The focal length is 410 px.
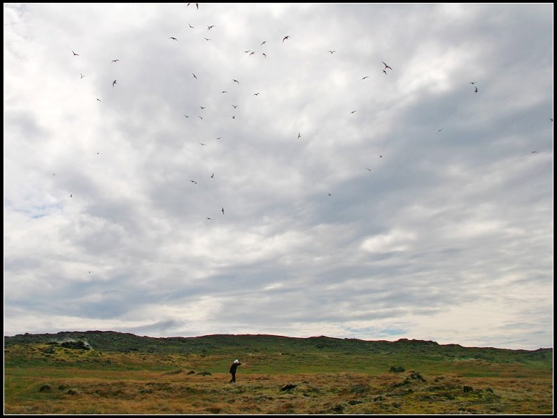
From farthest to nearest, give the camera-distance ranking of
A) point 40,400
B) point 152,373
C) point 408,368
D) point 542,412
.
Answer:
point 408,368 → point 152,373 → point 40,400 → point 542,412

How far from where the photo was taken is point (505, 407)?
23.7 m

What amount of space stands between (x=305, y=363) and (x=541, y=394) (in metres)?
52.3

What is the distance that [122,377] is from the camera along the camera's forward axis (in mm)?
46562

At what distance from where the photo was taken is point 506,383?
120 ft

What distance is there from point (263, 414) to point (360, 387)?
999 centimetres

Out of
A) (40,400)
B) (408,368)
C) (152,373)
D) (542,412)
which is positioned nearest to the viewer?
(542,412)

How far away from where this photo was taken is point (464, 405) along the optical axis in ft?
78.7

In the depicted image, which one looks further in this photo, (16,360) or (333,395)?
(16,360)

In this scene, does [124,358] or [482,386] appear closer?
[482,386]

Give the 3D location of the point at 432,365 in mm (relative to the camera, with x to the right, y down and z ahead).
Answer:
(27580, 28081, 74312)

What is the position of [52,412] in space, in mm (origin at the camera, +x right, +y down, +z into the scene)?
(-13143, 11847, 24062)

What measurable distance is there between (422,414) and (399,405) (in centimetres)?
237

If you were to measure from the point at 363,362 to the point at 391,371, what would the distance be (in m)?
26.2

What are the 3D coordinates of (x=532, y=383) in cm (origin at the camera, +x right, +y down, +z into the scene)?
(2249, 1542, 3656)

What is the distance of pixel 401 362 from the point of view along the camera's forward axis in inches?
3105

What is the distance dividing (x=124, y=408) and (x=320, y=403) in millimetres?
12042

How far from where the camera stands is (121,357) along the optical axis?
7712cm

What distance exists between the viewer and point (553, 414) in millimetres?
21297

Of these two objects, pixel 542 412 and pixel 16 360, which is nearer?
pixel 542 412

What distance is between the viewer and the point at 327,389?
3206 centimetres

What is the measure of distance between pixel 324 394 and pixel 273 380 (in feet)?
38.2

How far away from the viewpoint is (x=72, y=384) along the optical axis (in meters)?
33.5
